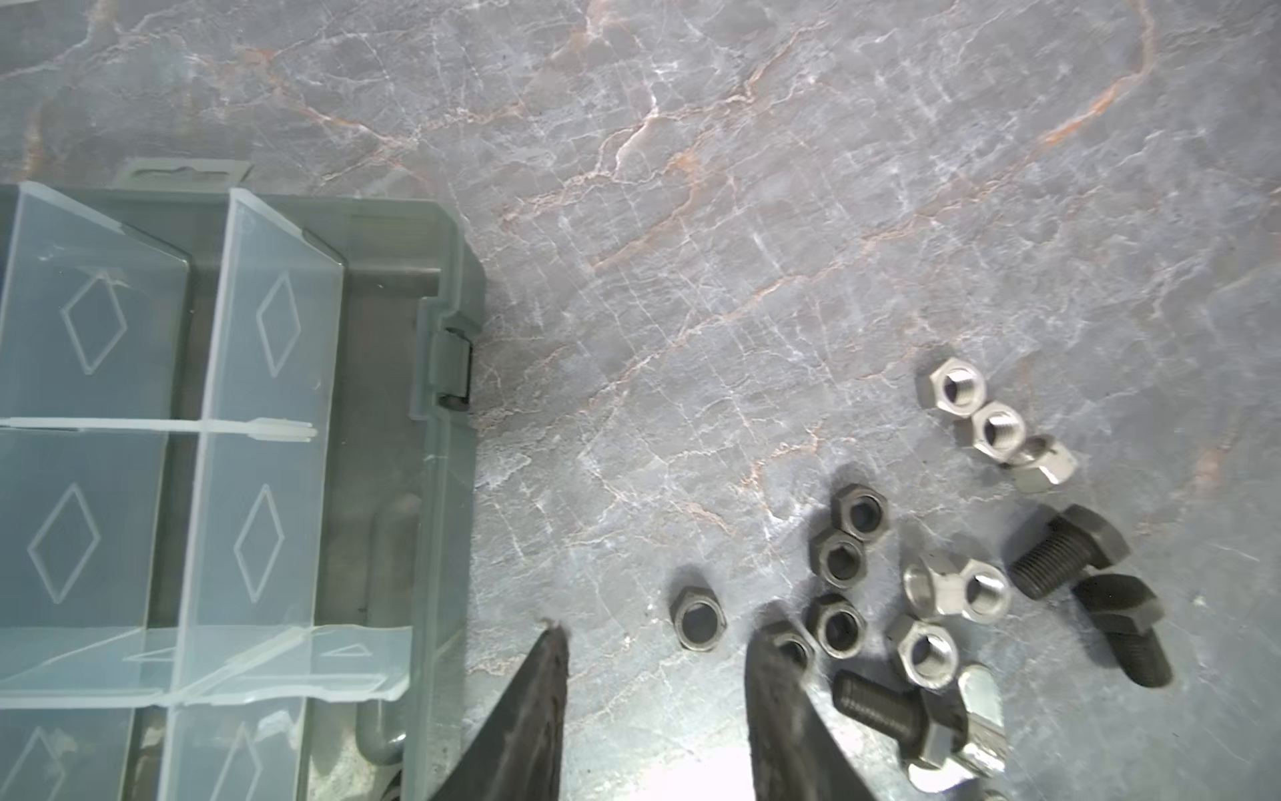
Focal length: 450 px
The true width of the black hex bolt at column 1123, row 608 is 1.0 inches.
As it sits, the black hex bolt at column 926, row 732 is 0.9 inches tall.
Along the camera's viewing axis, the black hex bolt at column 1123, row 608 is 7.1 inches out.
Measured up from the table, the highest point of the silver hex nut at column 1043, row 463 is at 0.8 inches.
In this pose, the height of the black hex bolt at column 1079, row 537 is 0.8 inches.
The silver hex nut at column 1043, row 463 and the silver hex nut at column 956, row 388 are 1.6 inches apart.
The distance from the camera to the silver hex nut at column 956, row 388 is 7.9 inches.
